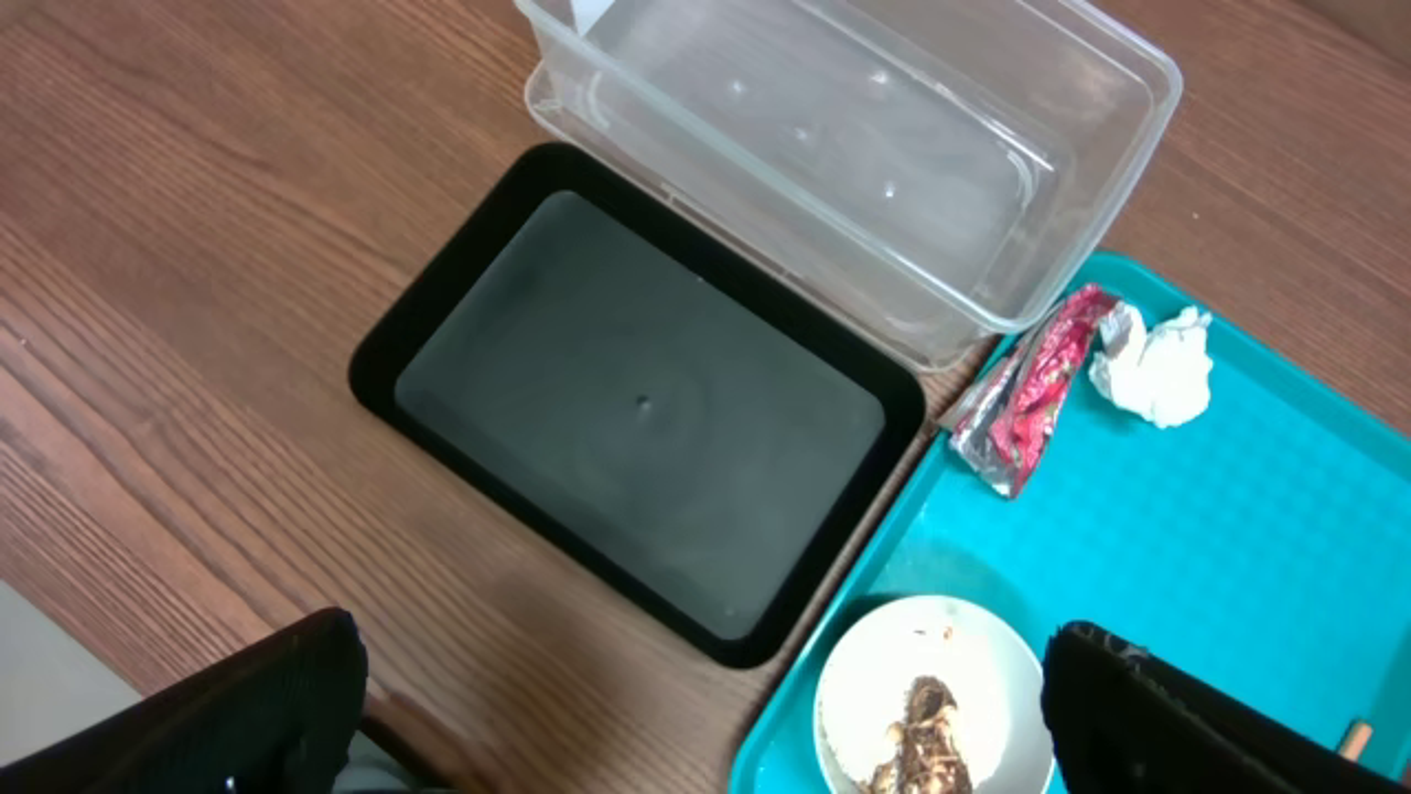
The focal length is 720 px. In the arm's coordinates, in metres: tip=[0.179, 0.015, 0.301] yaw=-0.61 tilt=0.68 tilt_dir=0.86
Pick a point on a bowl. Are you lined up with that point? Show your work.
Bowl: at (929, 636)
Going straight down, the gripper lands at: (656, 580)
Gap right in the image: about 0.147 m
Gap up in the image: about -0.028 m
Image right, in the arm's axes = (cos(yaw), sin(yaw)) = (cos(-0.61), sin(-0.61)) = (0.820, -0.573)
Image up, in the arm's axes = (-sin(yaw), cos(yaw)) = (0.573, 0.820)
Move = gap right * image right + gap up * image up = 0.147 * (0.820, -0.573) + (-0.028) * (0.573, 0.820) = (0.104, -0.107) m
Target = tip + move = (0.179, 0.015) + (0.104, -0.107) = (0.283, -0.092) m
Length of the move = sqrt(0.104^2 + (-0.107)^2) = 0.149 m
Lined up (within 0.02 m)? 0.149 >= 0.02, so no
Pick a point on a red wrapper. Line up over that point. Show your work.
Red wrapper: at (1002, 420)
Going straight down, the gripper lands at: (656, 580)
Gap right in the image: about 0.190 m
Gap up in the image: about 0.089 m
Image right, in the arm's axes = (cos(yaw), sin(yaw)) = (cos(-0.61), sin(-0.61)) = (0.820, -0.573)
Image up, in the arm's axes = (-sin(yaw), cos(yaw)) = (0.573, 0.820)
Move = gap right * image right + gap up * image up = 0.190 * (0.820, -0.573) + 0.089 * (0.573, 0.820) = (0.207, -0.036) m
Target = tip + move = (0.179, 0.015) + (0.207, -0.036) = (0.386, -0.021) m
Length of the move = sqrt(0.207^2 + (-0.036)^2) = 0.210 m
Lined up already (within 0.02 m)? 0.210 >= 0.02, so no
